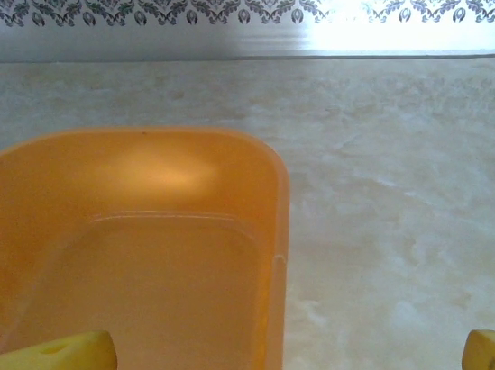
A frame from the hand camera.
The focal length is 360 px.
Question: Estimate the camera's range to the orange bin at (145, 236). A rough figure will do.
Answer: 22 cm.

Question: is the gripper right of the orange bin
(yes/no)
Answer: Yes.

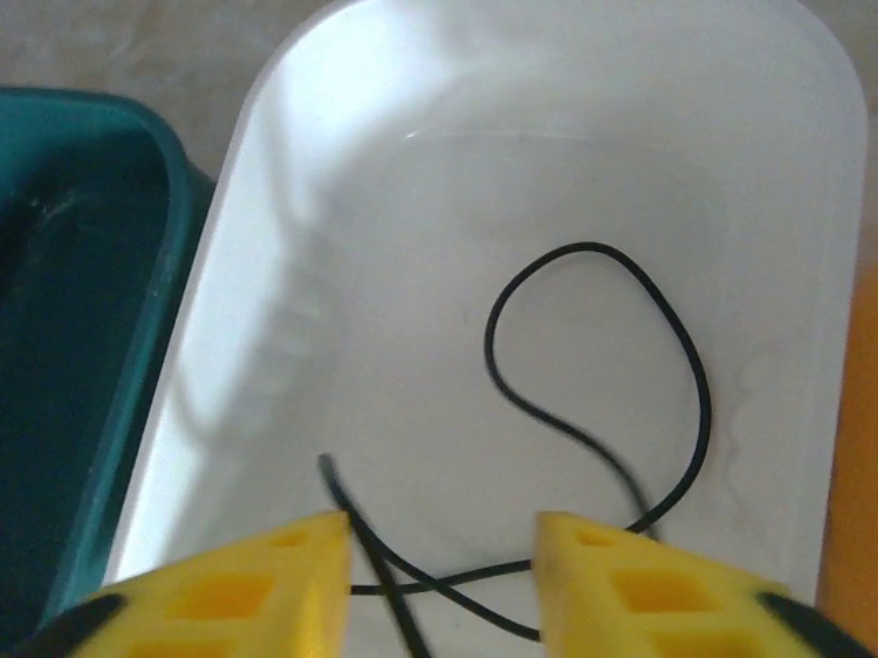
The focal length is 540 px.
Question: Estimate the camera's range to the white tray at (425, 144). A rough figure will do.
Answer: 21 cm.

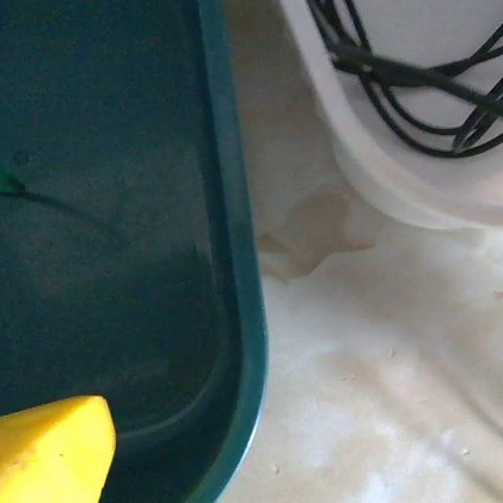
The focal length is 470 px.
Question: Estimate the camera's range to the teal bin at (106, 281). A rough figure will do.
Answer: 17 cm.

